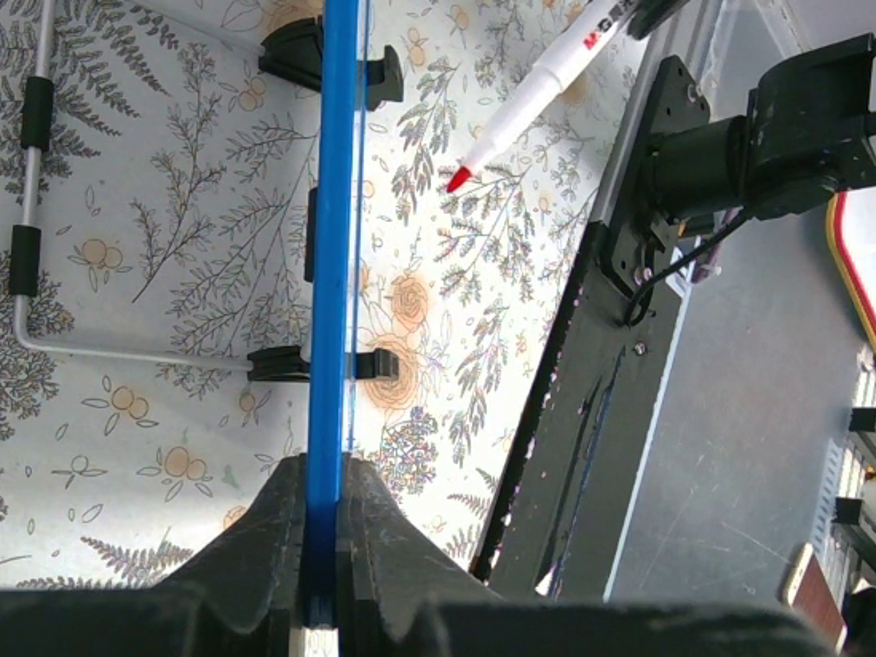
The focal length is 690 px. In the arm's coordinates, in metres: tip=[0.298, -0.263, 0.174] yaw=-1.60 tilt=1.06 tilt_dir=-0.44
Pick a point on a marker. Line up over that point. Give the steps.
Marker: pixel (584, 47)
Where the gripper would land: (105, 453)
Gap right in the picture ≈ 0.053 m
Gap up in the picture ≈ 0.102 m
Picture right, in the arm's axes = (cos(yaw), sin(yaw)) = (cos(-1.60), sin(-1.60)) = (-0.029, -1.000)
Picture up, in the arm's axes = (-sin(yaw), cos(yaw)) = (1.000, -0.029)
Move = gap right × picture right + gap up × picture up = 0.053 × (-0.029, -1.000) + 0.102 × (1.000, -0.029) = (0.100, -0.056) m
New position = tip + move = (0.298, -0.263) + (0.100, -0.056) = (0.398, -0.319) m
Distance to move = √(0.100² + (-0.056)²) = 0.115 m
Already lined up (within 0.02 m)? 0.115 ≥ 0.02, so no
